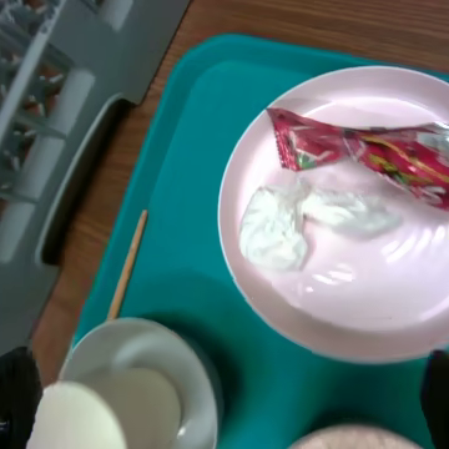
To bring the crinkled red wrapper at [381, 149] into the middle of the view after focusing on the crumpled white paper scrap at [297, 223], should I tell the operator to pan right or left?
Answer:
right
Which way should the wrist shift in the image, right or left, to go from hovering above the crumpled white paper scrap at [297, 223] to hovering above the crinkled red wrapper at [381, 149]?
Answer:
right
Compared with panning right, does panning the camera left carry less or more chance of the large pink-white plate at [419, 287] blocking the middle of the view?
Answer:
less
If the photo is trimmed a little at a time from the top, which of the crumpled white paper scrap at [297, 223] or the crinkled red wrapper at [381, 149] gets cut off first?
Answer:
the crinkled red wrapper
